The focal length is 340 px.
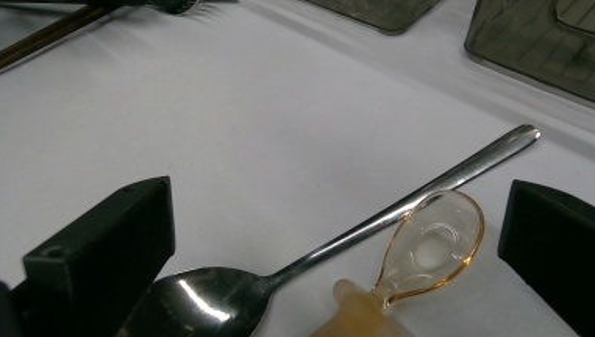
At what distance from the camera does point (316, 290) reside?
126 mm

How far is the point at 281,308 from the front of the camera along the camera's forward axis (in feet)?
0.407

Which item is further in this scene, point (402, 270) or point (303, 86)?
point (303, 86)

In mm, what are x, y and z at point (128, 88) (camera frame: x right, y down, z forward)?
(-107, -51, 216)

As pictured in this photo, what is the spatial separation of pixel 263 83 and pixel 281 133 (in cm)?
4.3

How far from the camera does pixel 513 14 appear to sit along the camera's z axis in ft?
0.517

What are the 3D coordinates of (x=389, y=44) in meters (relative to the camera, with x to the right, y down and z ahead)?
(0.056, -0.076, 0.204)

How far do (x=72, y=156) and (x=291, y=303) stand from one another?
0.147 metres

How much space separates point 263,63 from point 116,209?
0.520 ft

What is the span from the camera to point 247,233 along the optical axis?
0.472 feet

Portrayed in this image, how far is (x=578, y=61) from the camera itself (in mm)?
151

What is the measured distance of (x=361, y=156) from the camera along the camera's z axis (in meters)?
0.158

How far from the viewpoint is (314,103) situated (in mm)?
183

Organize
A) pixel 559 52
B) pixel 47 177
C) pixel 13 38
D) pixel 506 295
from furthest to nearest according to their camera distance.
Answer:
pixel 13 38, pixel 47 177, pixel 559 52, pixel 506 295

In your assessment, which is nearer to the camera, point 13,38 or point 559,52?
point 559,52

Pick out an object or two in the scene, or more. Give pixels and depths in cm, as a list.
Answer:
- amber scoop (430, 248): 12.5 cm
- spoon (299, 262): 13.3 cm

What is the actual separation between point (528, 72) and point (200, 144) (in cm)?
17.3

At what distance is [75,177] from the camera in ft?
0.581
